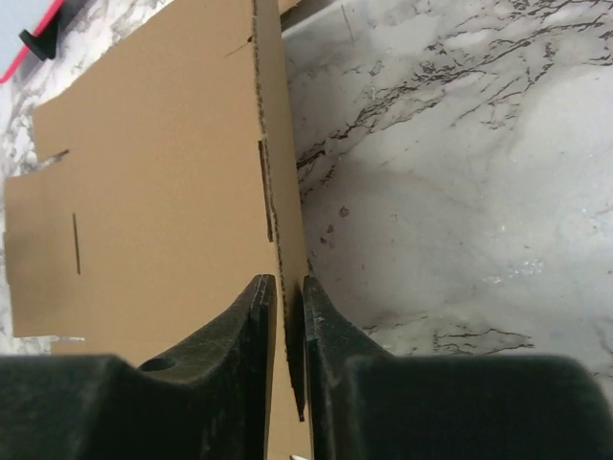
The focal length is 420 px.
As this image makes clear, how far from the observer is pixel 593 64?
0.490 ft

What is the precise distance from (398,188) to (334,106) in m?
0.058

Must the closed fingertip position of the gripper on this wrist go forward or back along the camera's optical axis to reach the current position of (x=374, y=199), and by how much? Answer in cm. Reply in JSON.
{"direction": "forward", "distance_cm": 5.4}

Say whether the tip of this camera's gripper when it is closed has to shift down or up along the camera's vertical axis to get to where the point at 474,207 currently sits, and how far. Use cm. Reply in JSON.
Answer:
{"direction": "up", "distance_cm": 2.9}

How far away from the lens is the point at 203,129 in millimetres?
277

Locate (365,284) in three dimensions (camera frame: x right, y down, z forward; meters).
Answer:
(0.029, 0.027, 0.205)

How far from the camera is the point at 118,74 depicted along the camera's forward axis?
34.0 cm

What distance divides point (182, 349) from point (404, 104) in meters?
0.156

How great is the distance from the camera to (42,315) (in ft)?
1.462

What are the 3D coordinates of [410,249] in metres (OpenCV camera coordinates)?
(0.048, 0.009, 0.191)

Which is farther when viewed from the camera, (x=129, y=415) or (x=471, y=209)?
(x=471, y=209)

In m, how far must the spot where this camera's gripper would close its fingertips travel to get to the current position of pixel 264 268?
0.097

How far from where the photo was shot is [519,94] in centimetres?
16.4

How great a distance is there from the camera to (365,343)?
0.280 feet

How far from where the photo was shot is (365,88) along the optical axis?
0.208 metres

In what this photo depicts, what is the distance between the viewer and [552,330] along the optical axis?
15.5 centimetres

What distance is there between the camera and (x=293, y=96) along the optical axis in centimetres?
23.7

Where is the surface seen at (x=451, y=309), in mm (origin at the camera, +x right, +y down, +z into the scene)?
(62, 34, 178)

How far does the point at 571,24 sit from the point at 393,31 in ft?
0.247

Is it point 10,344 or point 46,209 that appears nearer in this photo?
point 46,209

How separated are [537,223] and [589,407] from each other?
14.6 centimetres

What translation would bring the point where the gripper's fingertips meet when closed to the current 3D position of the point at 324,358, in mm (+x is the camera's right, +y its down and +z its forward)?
(10, 4, -74)

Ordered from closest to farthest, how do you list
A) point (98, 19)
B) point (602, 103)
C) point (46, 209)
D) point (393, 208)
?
point (602, 103) → point (393, 208) → point (98, 19) → point (46, 209)

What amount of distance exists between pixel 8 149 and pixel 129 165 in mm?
342

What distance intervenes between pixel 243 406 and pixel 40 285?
1.514 ft

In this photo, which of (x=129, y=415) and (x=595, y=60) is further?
(x=595, y=60)

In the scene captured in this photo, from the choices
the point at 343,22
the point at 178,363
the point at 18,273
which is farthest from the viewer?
the point at 18,273
